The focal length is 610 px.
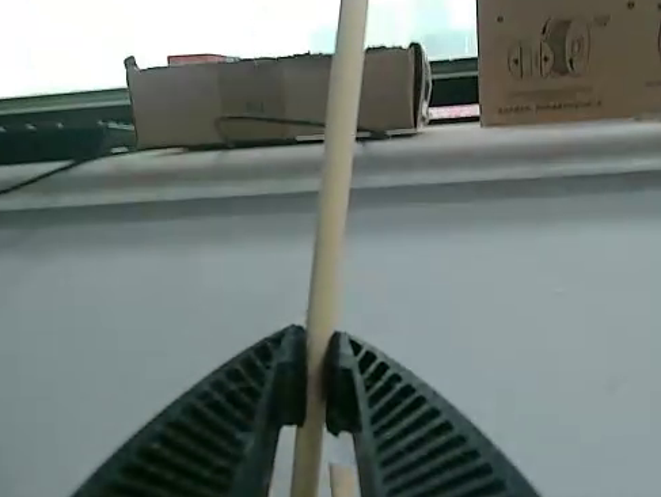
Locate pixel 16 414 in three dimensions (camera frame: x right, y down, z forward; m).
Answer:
(-0.238, 0.126, 0.482)

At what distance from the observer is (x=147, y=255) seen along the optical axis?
1.433 ft

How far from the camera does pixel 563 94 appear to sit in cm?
40.2

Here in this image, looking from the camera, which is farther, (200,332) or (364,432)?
(200,332)

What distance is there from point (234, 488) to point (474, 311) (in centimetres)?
34.4

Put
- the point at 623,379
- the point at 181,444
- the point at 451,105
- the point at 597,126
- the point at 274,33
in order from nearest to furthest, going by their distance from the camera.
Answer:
the point at 181,444
the point at 597,126
the point at 623,379
the point at 451,105
the point at 274,33

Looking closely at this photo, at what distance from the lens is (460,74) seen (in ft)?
1.52

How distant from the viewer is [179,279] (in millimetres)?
438

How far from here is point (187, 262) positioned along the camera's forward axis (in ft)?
1.42

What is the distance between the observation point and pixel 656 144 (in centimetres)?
34.6

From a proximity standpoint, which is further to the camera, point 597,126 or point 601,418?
point 601,418

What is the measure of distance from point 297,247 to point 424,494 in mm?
338

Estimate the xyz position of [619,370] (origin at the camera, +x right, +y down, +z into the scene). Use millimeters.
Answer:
(194, 82, 407)

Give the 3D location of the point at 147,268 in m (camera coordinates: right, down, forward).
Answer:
(-0.129, 0.014, 0.439)

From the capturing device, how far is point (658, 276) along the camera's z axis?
1.274 ft

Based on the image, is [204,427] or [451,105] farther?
[451,105]

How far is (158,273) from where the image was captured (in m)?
0.44

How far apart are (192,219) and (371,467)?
35.3 cm

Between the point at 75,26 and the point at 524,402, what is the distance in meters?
0.50

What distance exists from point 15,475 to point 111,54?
366mm

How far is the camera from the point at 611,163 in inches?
13.99

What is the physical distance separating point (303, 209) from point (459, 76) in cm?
16.6

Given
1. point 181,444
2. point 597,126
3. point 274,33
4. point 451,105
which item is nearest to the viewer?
point 181,444
